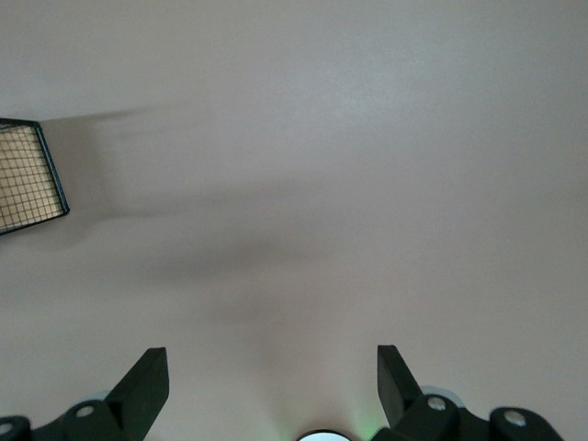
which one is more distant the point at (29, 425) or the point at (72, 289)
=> point at (72, 289)
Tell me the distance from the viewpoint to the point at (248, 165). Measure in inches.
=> 23.1
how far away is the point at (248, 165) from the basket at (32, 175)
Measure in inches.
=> 13.5
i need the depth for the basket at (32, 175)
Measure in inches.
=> 22.1
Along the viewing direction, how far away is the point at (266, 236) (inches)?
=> 24.2
